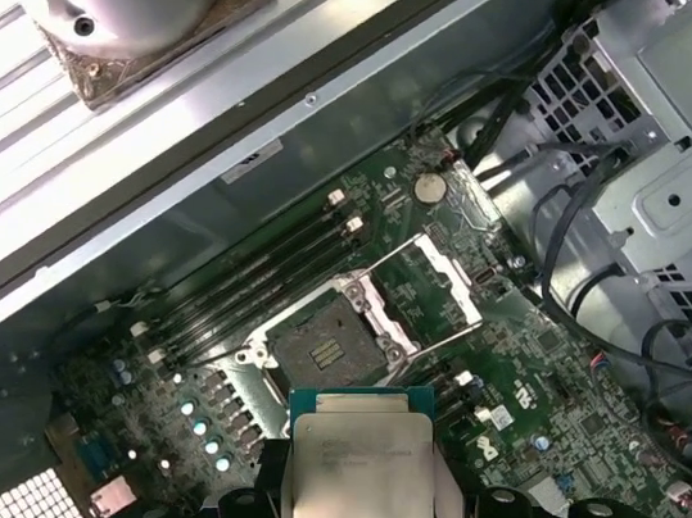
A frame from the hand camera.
**Question:** Taking depth into account, what's the distance between the socket at [326, 339] and the point at [161, 337]?
**Answer:** ~10.4 centimeters

**Question:** What depth does the camera see the point at [605, 153] at?
**Answer:** ~29.7 centimeters

**Question:** I'd like the distance from the camera to the socket at [326, 339].
**Answer:** ~32.1 centimeters

**Question:** Who is nearer to the camera, the point at [161, 337] or the point at [245, 142]?
**Answer:** The point at [245, 142]

**Question:** distance from the point at [245, 142] to the point at [230, 472]?
**Answer:** ~22.4 centimeters

